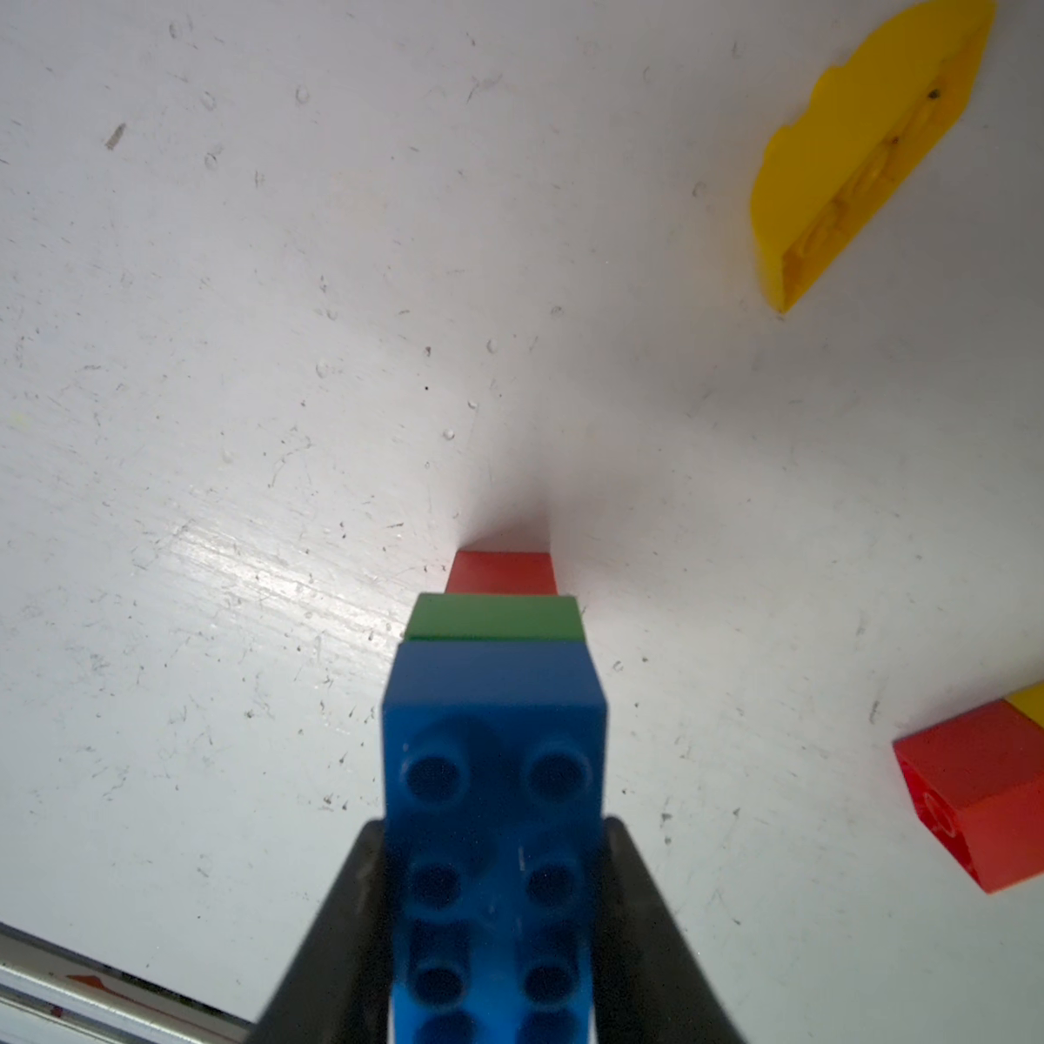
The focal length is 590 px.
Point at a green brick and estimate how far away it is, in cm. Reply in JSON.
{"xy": [495, 618], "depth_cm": 10.5}
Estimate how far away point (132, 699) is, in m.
0.214
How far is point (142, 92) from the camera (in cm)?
16.8
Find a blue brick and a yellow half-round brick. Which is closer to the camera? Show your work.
Blue brick: at (495, 722), depth ≈ 7.9 cm
Yellow half-round brick: at (865, 163), depth ≈ 13.7 cm
Compare the depths: 7.9 < 13.7
Closer: blue brick
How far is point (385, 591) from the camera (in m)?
0.201
